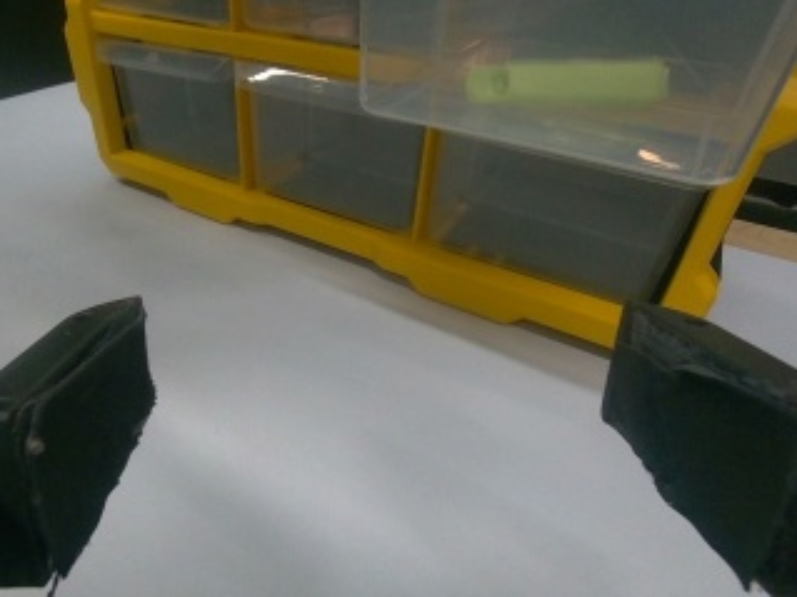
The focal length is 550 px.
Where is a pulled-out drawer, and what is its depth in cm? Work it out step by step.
Position in the image: (543, 136)
Opposite edges: (361, 92), (778, 92)
Apparent span = 778 - 361 = 417 px
Actual span ≈ 11.3 cm
Distance = focal length × actual span / apparent span = 550 × 11.3 / 417 = 14.9 cm
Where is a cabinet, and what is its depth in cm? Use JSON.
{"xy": [443, 281], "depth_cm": 29.0}
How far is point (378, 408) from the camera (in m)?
0.236
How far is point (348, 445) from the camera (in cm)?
21.9
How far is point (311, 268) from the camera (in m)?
0.324
